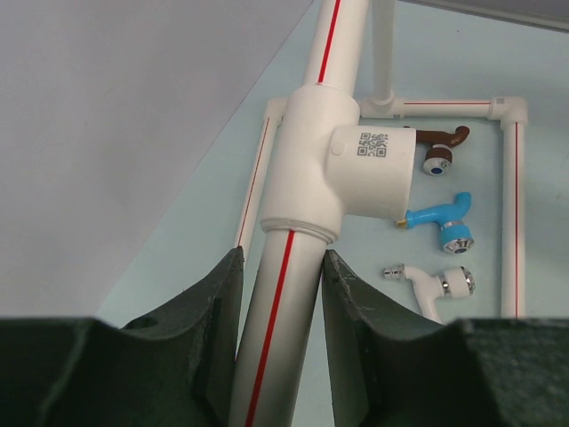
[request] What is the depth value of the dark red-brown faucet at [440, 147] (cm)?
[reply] I'd estimate 50.2 cm.
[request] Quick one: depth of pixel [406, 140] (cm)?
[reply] Around 12.7 cm.
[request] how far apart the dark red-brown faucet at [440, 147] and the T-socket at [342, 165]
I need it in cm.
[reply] Roughly 43.1 cm.
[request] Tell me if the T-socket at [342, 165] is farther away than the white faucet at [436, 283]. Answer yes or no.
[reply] No
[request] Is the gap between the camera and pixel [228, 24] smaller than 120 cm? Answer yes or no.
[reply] Yes
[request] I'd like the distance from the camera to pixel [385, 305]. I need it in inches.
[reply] I'd say 3.5 in.
